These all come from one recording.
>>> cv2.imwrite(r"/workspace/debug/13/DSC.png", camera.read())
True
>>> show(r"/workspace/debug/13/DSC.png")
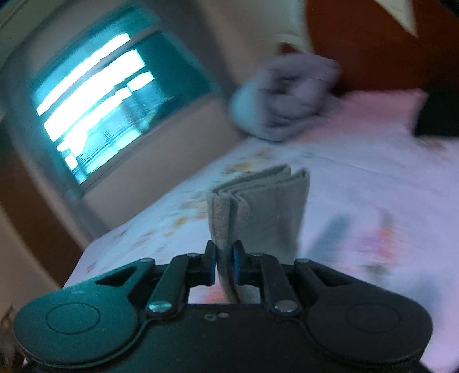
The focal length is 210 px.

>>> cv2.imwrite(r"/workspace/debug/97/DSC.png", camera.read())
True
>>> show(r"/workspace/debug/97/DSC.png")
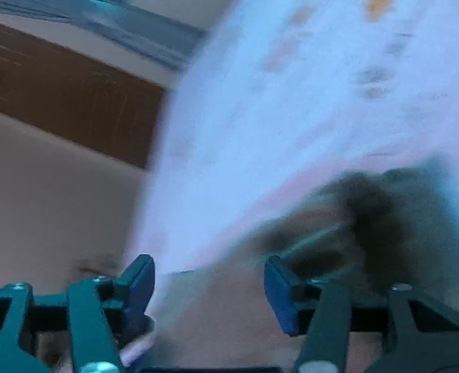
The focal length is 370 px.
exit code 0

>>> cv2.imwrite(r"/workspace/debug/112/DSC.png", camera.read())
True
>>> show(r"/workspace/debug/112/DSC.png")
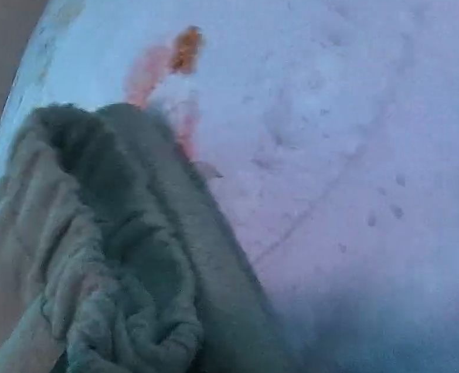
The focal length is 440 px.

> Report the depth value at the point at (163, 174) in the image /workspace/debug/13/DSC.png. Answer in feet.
Roughly 5.9 ft from the viewpoint.
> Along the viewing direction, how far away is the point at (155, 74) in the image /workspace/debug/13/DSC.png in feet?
The camera is 5.4 ft from the point at (155, 74) in the image /workspace/debug/13/DSC.png.
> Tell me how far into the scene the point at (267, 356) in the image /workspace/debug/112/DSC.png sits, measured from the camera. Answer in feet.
I'd say 0.3 ft.
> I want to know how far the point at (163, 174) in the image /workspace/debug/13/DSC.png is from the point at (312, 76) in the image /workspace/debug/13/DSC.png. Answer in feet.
I get 4.7 ft.
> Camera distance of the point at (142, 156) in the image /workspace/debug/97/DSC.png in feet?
8.2 ft or so.
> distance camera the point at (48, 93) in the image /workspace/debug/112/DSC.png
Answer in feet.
It's 1.7 ft away.
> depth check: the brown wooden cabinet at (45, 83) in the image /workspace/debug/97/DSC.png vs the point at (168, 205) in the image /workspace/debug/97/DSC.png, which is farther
The brown wooden cabinet at (45, 83) in the image /workspace/debug/97/DSC.png lies farther out.
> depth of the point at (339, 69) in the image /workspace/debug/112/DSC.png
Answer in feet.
Close to 0.4 ft.
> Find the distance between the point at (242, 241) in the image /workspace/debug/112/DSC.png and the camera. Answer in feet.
It's roughly 0.4 ft from the lens.
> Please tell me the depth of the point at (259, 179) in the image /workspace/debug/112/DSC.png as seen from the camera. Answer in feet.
Its depth is about 0.5 ft.
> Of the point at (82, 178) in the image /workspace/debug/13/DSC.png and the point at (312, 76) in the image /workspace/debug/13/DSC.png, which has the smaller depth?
Pretty sure it's the point at (312, 76) in the image /workspace/debug/13/DSC.png.
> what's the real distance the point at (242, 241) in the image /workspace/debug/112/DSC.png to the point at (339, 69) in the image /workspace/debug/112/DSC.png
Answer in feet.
That's roughly 0.2 ft.
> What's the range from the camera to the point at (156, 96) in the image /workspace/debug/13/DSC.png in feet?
The camera is 5.6 ft from the point at (156, 96) in the image /workspace/debug/13/DSC.png.
